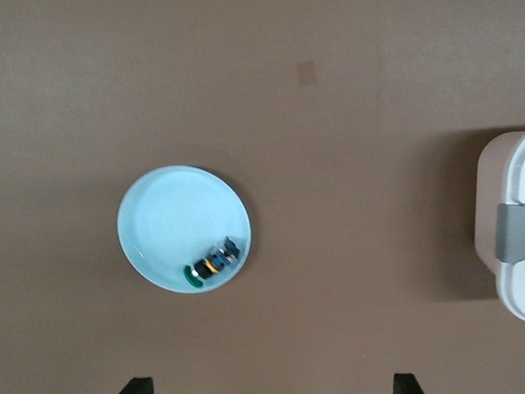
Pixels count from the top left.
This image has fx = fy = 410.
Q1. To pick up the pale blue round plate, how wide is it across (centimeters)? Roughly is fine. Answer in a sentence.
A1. The width across the pale blue round plate works out to 19 centimeters.

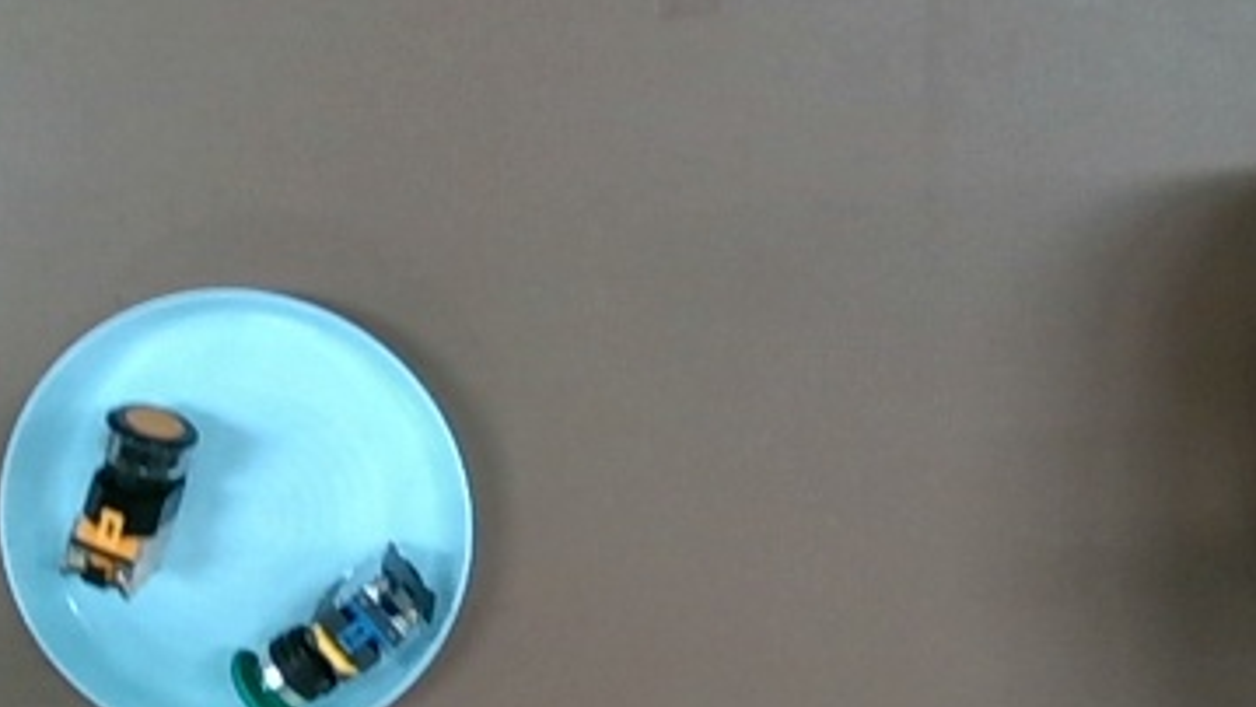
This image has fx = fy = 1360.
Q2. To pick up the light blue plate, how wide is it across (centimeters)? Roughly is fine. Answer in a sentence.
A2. The width across the light blue plate works out to 18 centimeters.

